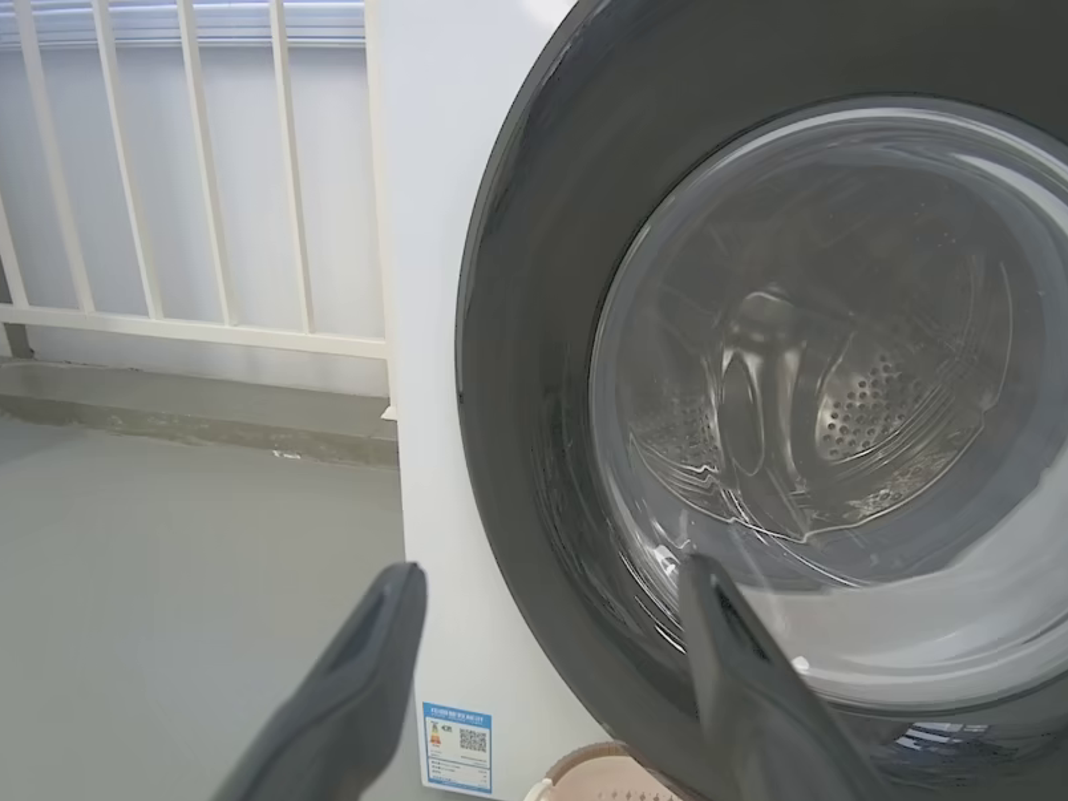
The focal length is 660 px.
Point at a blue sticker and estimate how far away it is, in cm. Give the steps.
Pixel: (457, 728)
Edge pixels: (424, 748), (490, 748)
Apparent size = 490 - 424 = 66 px
Actual size ≈ 6.3 cm
Distance from the camera = focal length * actual size / apparent size = 660 * 6.3 / 66 = 63.0 cm
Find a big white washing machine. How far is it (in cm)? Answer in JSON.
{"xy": [899, 294], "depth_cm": 41.0}
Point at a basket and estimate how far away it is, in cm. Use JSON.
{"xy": [599, 781], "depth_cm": 55.0}
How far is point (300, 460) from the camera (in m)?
1.30
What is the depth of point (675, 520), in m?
0.49
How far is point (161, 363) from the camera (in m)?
1.49
